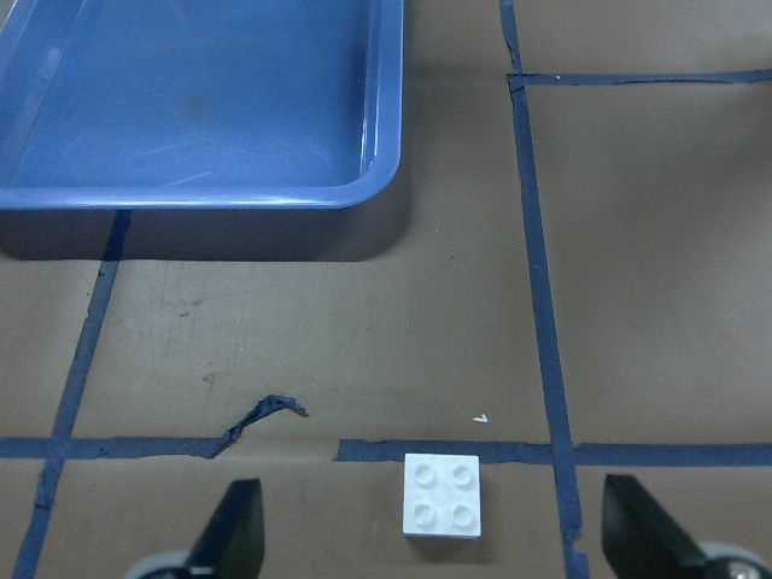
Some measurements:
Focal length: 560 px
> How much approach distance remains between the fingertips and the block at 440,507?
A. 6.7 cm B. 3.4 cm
A
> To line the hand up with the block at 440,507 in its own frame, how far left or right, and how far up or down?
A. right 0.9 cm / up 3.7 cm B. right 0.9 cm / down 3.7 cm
B
